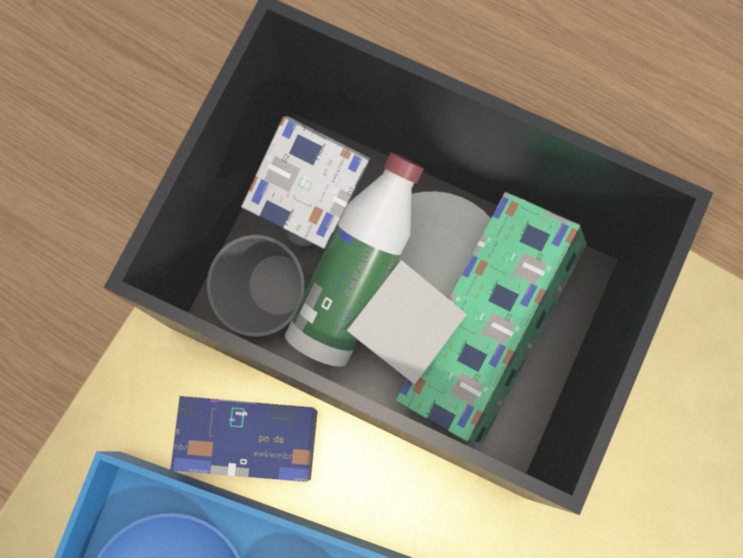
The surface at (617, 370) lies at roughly 66.3cm from the camera.
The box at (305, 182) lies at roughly 71.6cm from the camera.
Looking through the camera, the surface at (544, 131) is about 67.8cm away.
